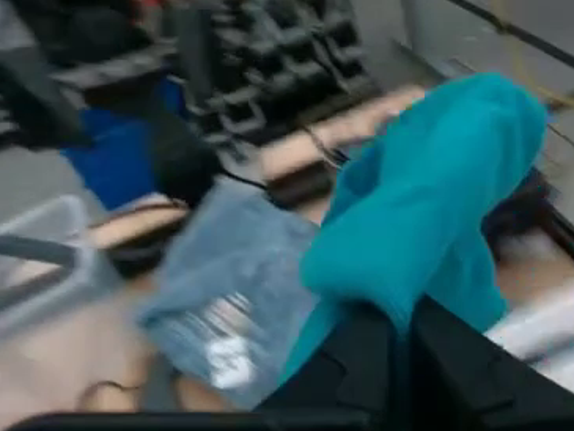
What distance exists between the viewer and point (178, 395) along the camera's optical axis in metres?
0.554

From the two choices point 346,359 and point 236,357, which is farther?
point 236,357

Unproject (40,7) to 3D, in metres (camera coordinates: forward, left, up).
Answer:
(0.311, 0.143, 0.122)

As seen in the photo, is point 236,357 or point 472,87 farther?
point 236,357

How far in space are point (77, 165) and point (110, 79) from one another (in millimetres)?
1999

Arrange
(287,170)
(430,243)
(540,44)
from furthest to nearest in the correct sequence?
(540,44), (287,170), (430,243)

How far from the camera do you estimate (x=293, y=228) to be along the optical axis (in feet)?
1.942

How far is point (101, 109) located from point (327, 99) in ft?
7.277

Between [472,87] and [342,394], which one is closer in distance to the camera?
[342,394]

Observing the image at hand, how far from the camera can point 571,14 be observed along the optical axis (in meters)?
2.644

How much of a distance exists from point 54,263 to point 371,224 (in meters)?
0.668

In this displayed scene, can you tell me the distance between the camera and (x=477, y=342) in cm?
7.4

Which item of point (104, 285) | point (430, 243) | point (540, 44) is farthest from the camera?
point (540, 44)

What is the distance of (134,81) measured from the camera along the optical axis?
32.7cm

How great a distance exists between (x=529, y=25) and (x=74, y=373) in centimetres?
290.6

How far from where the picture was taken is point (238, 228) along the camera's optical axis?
2.034ft

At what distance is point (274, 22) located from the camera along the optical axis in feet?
7.404

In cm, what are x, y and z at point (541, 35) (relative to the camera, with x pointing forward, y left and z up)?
(258.2, -136.2, 96.3)

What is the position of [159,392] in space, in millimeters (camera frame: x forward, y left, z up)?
(559, 135, -191)

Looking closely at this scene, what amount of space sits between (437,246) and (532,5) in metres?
3.351

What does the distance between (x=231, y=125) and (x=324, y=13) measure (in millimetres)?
667

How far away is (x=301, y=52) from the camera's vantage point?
7.716 ft

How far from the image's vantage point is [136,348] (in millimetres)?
617
